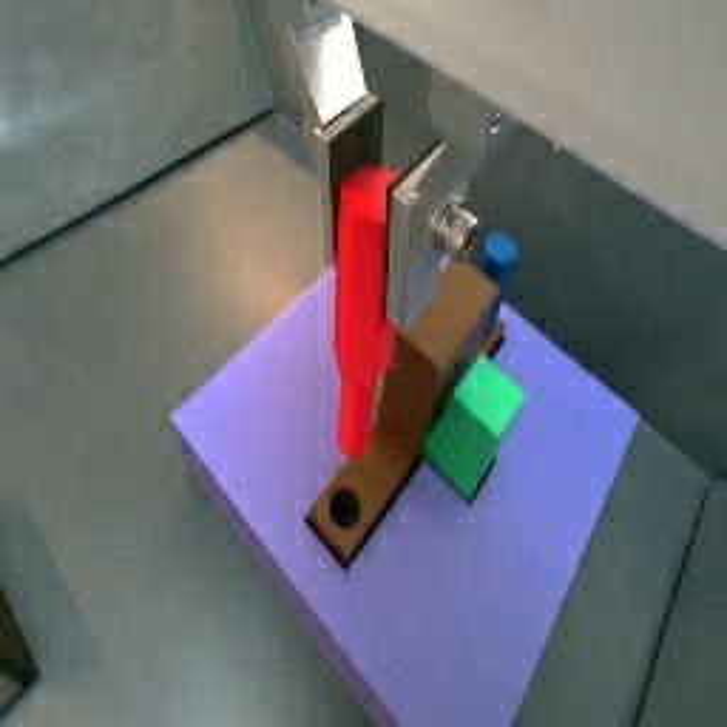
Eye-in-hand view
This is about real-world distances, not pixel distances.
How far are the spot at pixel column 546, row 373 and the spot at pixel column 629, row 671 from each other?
0.156 m

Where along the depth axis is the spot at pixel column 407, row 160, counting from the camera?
0.462 m

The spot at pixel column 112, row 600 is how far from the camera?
0.278 m

